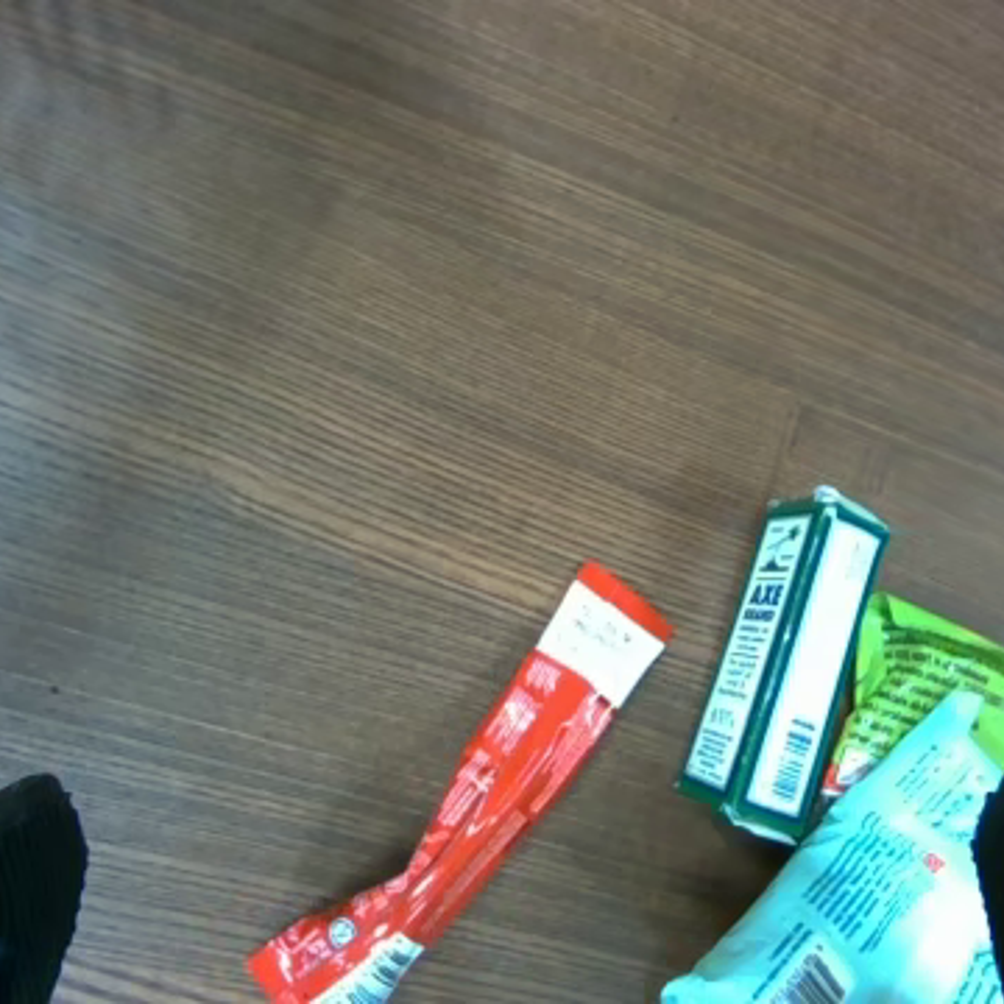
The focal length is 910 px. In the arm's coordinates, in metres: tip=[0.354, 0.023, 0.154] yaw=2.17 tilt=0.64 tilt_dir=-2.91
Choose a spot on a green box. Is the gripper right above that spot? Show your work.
Green box: pixel (759, 754)
Spot straight below the gripper: (375, 701)
Gap right in the picture ≈ 0.102 m
Gap up in the picture ≈ -0.013 m
Picture right, in the arm's axes = (cos(yaw), sin(yaw)) = (cos(2.17), sin(2.17)) = (-0.564, 0.826)
Picture up, in the arm's axes = (-sin(yaw), cos(yaw)) = (-0.826, -0.564)
Move = gap right * picture right + gap up * picture up = 0.102 * (-0.564, 0.826) + (-0.013) * (-0.826, -0.564) = (-0.047, 0.092) m
Target = tip + move = (0.354, 0.023) + (-0.047, 0.092) = (0.307, 0.115) m
Distance to move = sqrt((-0.047)^2 + 0.092^2) = 0.103 m
Lined up (within 0.02 m)? 0.103 >= 0.02, so no
